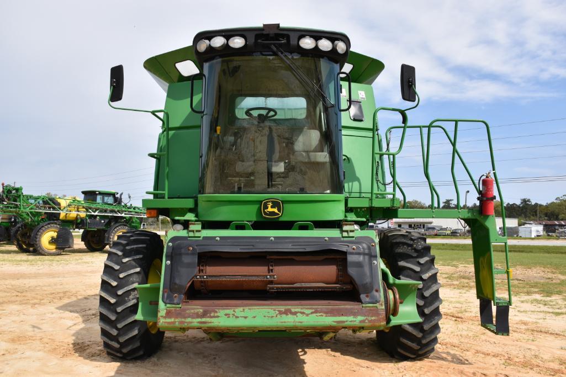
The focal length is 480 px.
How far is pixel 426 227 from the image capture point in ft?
248

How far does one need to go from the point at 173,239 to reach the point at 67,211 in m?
21.1

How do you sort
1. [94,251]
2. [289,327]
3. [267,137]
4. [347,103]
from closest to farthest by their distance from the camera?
[289,327]
[267,137]
[347,103]
[94,251]

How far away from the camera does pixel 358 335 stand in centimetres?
630

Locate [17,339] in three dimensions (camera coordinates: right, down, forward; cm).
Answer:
(-328, 187, 595)

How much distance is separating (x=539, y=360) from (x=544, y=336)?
1.32 metres

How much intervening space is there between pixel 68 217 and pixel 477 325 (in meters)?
20.7

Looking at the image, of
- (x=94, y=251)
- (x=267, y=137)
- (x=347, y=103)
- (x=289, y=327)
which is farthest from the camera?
(x=94, y=251)

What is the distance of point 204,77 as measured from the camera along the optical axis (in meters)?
4.92

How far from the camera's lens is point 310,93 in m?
4.79

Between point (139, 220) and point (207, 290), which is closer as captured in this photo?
point (207, 290)

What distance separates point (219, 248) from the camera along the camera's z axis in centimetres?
411

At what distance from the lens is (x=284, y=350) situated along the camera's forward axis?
5484mm

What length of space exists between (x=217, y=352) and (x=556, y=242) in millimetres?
45983

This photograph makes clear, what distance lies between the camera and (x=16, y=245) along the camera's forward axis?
902 inches

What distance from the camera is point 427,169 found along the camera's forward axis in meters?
5.29

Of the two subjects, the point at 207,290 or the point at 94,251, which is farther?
the point at 94,251

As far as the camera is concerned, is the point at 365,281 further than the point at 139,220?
No

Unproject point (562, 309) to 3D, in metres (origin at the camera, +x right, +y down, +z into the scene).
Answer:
(4.83, 2.09, 8.30)

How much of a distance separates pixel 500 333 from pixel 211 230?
323 cm

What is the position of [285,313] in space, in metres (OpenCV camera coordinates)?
(0.02, 1.00, 3.85)

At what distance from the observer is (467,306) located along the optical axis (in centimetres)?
854

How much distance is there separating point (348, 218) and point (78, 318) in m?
4.89
